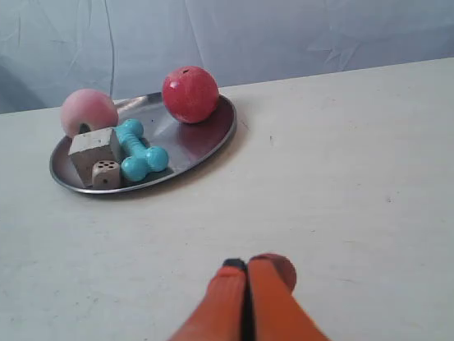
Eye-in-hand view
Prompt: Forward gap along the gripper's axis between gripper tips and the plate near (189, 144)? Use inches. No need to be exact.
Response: 17 in

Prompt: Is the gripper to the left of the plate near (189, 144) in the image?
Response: no

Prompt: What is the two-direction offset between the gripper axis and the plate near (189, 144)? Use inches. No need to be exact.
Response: 3 in to the left / 3 in down

